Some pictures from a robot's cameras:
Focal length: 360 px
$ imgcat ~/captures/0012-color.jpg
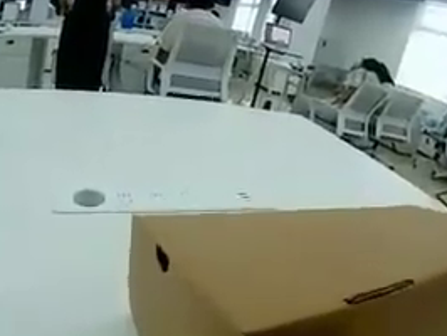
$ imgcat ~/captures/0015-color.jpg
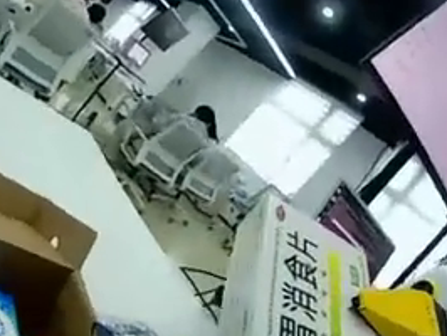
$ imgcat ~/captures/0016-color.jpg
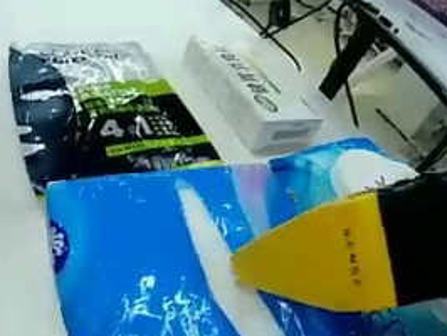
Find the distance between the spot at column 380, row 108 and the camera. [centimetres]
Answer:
roughly 259 cm
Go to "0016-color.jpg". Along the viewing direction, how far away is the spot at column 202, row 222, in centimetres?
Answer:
roughly 12 cm
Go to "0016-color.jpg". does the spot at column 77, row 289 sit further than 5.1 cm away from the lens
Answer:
yes
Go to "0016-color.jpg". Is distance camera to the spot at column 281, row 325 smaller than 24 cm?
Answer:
yes
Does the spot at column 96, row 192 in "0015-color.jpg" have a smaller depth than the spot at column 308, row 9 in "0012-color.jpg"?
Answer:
yes
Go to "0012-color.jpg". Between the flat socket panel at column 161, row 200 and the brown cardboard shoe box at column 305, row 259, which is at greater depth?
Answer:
the flat socket panel
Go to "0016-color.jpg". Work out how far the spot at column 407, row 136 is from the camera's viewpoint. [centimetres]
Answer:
roughly 237 cm
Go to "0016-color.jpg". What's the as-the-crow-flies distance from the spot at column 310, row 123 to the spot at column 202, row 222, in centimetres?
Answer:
roughly 17 cm
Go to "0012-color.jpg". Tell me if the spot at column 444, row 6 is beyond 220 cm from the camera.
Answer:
yes
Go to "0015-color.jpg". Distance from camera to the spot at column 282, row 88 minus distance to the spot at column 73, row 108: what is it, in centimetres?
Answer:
roughly 163 cm
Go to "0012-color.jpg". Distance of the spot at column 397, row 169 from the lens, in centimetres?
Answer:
roughly 371 cm
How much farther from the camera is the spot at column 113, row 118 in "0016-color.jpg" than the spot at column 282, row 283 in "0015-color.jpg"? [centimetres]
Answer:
10 cm
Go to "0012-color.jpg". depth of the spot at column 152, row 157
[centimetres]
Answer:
roughly 57 cm
